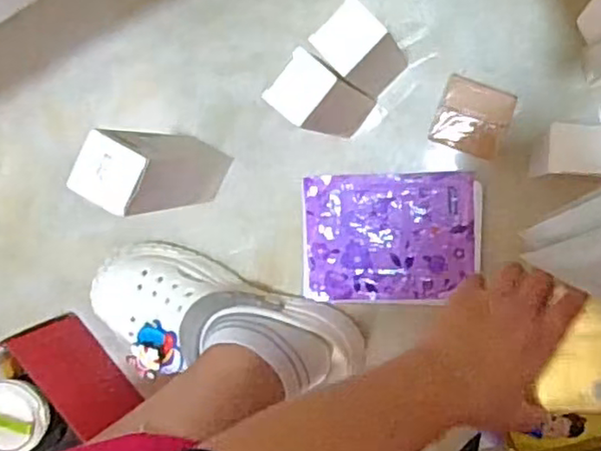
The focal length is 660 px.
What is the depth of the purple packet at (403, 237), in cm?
62.4
